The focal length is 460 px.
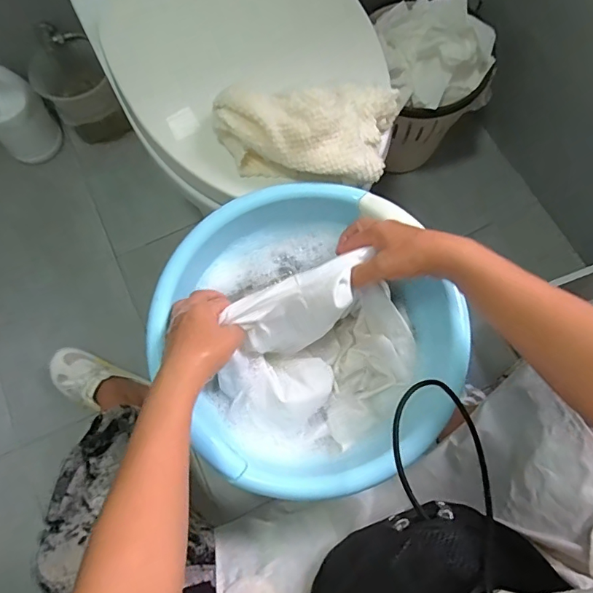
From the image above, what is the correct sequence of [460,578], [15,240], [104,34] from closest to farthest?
[460,578] → [104,34] → [15,240]

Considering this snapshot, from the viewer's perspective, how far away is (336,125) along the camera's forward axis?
523 millimetres

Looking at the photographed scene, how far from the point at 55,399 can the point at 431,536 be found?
0.862 meters

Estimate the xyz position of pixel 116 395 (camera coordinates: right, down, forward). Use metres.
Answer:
(-0.321, 0.176, 0.817)

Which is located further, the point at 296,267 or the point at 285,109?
the point at 296,267

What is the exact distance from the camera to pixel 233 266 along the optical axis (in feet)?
1.921

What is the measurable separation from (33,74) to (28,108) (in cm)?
8.5

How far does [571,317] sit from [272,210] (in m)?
0.361

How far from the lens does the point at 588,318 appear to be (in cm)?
34.8

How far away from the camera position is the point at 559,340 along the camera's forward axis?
35.6cm

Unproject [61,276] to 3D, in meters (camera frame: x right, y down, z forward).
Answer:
(-0.518, -0.044, 1.008)

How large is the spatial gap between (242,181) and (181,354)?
25.3cm

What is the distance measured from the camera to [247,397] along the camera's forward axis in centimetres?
53.1

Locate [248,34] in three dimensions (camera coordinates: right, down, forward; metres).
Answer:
(-0.072, -0.388, 0.677)

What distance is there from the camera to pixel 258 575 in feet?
1.589

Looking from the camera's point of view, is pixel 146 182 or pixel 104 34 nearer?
pixel 104 34

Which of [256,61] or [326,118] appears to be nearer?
[326,118]

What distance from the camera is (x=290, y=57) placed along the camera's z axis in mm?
659

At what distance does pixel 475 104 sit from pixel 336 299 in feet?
1.900

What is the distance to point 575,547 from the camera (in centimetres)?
42.0

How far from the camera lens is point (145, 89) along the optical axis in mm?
634

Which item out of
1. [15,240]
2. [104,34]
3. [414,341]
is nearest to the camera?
[414,341]

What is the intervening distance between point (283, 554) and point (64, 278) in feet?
2.532
